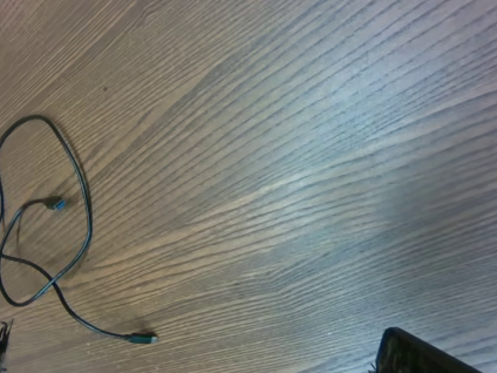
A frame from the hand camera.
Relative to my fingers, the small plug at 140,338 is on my left.
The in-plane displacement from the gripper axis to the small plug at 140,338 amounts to 6.3 cm left and 24.1 cm down.
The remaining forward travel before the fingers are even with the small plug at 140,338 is 25.4 cm.
